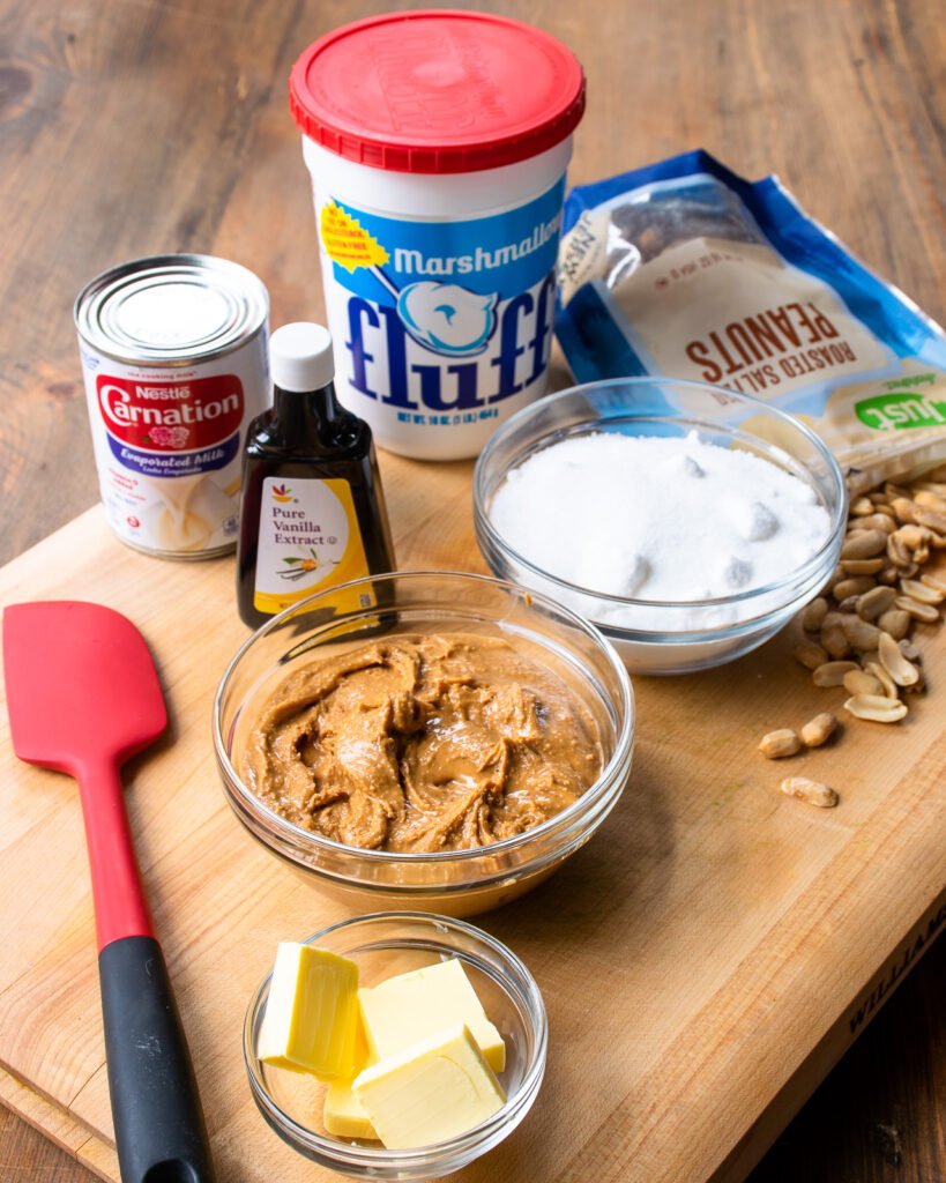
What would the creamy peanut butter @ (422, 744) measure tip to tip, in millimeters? approx. 119 millimetres
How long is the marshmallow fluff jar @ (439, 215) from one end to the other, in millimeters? approx. 169 millimetres
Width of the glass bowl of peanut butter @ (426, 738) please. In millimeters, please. approx. 137 millimetres
